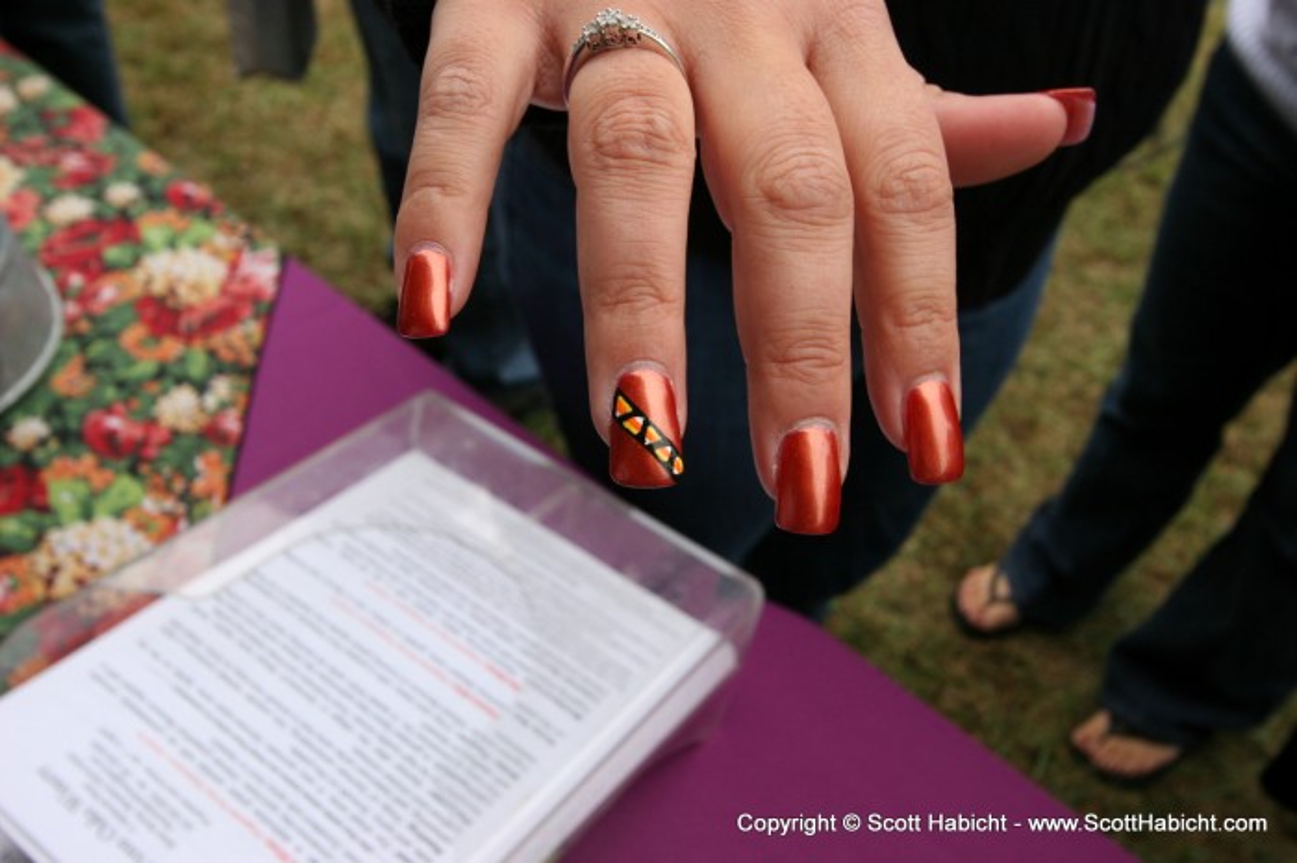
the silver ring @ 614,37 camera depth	0.264 m
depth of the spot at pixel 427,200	0.256 m
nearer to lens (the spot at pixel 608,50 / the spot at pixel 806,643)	the spot at pixel 608,50
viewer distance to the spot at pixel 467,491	0.352 m
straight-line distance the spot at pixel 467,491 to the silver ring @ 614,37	0.131 m
